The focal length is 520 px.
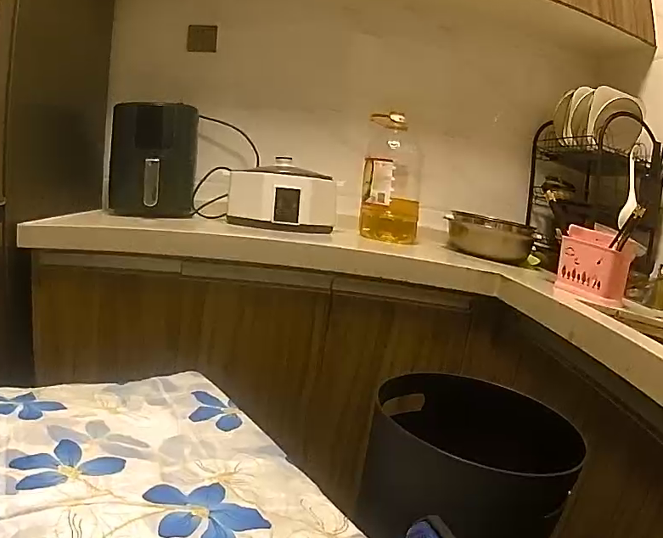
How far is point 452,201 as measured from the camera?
161.3cm

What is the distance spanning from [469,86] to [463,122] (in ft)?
0.407

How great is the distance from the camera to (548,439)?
531mm

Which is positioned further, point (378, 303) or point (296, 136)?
point (296, 136)

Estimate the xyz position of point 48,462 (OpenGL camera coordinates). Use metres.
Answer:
(-0.240, -0.163, -0.380)

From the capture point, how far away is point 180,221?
1.186 metres

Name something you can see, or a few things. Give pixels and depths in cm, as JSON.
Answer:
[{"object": "flowered cloth", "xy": [41, 508], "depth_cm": 31.5}]

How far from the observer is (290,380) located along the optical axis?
1.057 meters

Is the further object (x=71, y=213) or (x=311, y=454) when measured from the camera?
(x=71, y=213)

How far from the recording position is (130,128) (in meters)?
1.240

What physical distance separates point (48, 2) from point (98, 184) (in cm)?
60.7

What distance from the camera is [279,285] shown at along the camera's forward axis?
102.7cm

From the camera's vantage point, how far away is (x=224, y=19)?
1.463 metres

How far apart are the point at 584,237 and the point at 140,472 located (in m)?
0.968

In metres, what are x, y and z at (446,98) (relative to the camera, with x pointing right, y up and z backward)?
(0.381, 0.540, -1.570)

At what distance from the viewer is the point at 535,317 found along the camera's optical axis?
866 millimetres

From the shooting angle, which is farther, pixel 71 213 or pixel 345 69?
pixel 345 69

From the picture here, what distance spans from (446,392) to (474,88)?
125.7 centimetres
